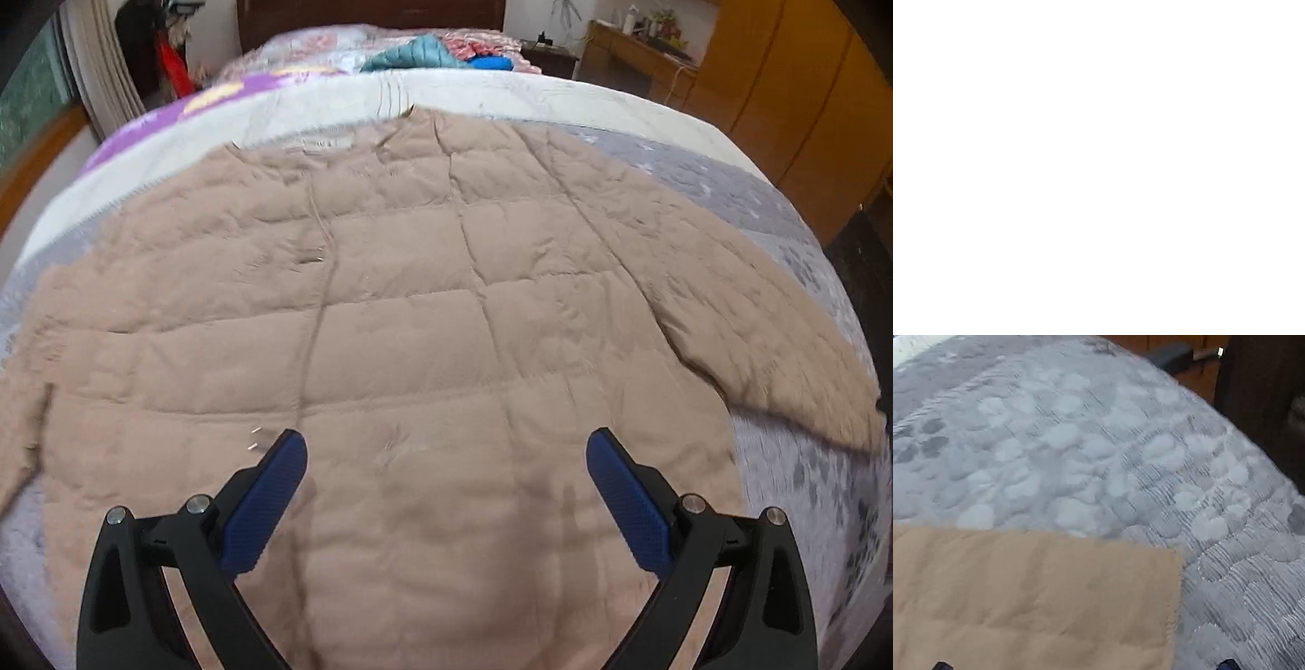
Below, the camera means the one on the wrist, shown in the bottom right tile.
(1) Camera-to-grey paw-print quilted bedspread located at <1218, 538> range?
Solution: 15.8cm from the camera.
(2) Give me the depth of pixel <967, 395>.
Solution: Maybe 25.6cm.
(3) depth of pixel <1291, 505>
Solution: The camera is 16.7cm from pixel <1291, 505>.
